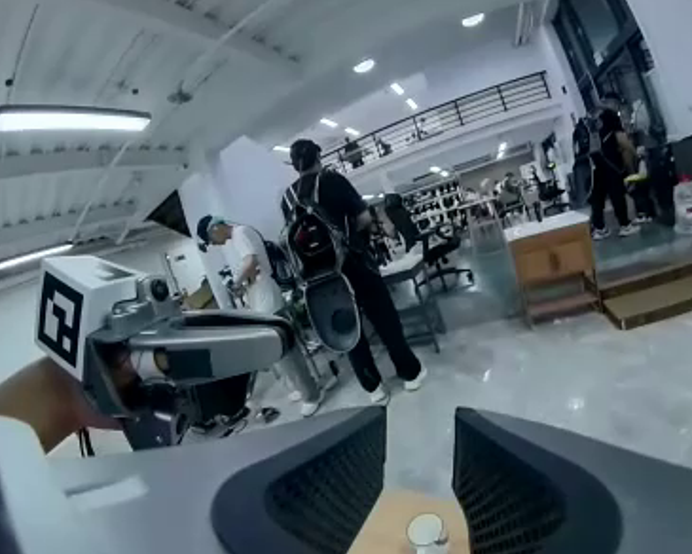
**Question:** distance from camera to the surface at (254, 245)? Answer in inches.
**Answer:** about 89.6 in

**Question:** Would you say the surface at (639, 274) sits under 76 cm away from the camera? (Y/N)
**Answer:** N

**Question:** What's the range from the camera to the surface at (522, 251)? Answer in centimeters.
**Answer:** about 175.5 cm

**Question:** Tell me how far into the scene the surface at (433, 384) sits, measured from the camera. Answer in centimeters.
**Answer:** about 186.2 cm

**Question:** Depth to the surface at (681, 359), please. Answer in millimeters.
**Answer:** about 803 mm

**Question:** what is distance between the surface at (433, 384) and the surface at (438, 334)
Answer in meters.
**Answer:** about 0.793 m

